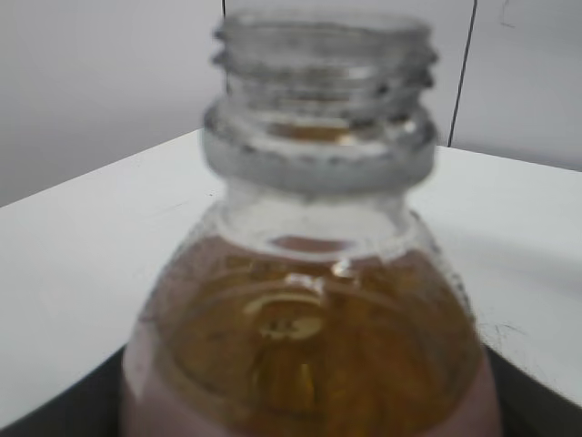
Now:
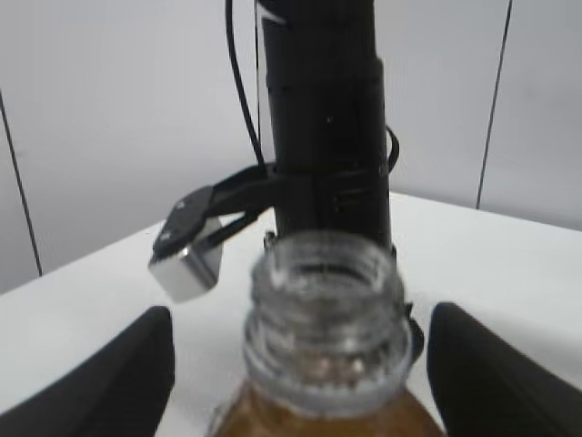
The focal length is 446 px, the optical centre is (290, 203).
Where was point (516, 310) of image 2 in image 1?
[480, 243]
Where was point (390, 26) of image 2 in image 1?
out of view
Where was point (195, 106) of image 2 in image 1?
[154, 49]
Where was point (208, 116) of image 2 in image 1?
[169, 59]
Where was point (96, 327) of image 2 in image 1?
[48, 269]
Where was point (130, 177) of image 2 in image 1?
[86, 125]
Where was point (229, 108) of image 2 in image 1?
[191, 52]
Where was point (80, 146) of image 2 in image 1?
[28, 88]
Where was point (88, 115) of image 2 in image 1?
[35, 54]
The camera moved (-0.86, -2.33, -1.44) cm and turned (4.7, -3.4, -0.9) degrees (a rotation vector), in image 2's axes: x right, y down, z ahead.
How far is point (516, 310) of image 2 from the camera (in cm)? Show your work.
Same point in image 1: (480, 243)
Lens distortion: small
Without the rotation = (480, 243) rotated by (-4.7, 3.4, 0.9) degrees = (514, 285)
Disparity in y = 285 - 310 = -25 px
Pixels from centre = 285 - 203 = 82 px
Depth = (focal length * move down - pixels from centre * move ahead) / disparity = (446 * (-2.33) - 82 * (-1.44)) / (-25) = (-1039.18 - (-118.08)) / (-25) = -921.1 / (-25) = 36.8 cm
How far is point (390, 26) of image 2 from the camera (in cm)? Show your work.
Same point in image 1: out of view, so can't triangulate
Depth ~ 59.0 cm
